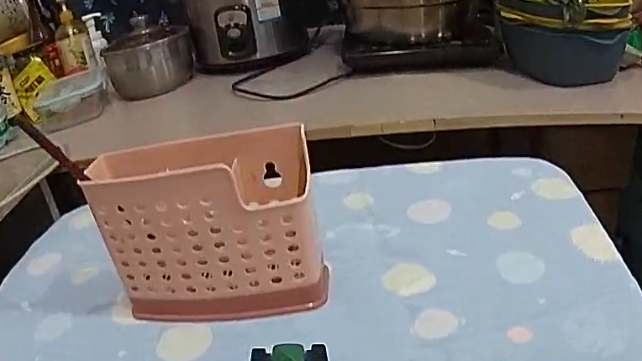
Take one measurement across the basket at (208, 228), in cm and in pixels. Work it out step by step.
True span ≈ 16.0 cm
Edge pixels: (189, 140), (220, 319)
Apparent span = sqrt((220 - 189)^2 + (319 - 140)^2) = 182 px
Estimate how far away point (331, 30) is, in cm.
120.6
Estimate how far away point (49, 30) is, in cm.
110.5
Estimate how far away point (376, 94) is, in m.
0.78
